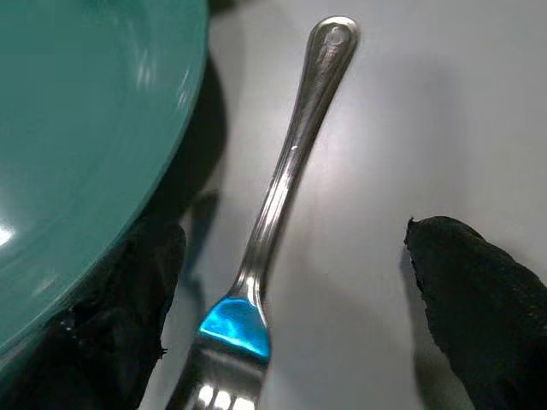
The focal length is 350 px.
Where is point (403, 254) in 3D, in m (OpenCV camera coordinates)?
(0.042, 0.017, 0.110)

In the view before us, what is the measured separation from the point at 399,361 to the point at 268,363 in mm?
38

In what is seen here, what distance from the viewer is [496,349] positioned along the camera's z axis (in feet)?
0.21

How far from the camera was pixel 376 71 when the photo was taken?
135 mm

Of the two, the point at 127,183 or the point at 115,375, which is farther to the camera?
the point at 127,183

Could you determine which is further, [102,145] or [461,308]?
[102,145]

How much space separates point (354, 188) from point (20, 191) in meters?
0.12

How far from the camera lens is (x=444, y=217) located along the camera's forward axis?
92 millimetres

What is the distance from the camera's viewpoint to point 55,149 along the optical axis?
128 millimetres

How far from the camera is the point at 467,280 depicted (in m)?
0.07

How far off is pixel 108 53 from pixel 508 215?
15.4 centimetres

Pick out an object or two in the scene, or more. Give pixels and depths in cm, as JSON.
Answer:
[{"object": "fork", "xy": [273, 219], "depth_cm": 11.8}]

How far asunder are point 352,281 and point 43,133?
0.13m

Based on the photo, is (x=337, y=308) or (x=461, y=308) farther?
(x=337, y=308)

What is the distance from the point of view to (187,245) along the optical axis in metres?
0.12

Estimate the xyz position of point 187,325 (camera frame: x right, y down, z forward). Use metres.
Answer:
(-0.026, 0.039, 0.110)

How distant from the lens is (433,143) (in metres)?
0.12

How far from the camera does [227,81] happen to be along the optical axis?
0.14 metres
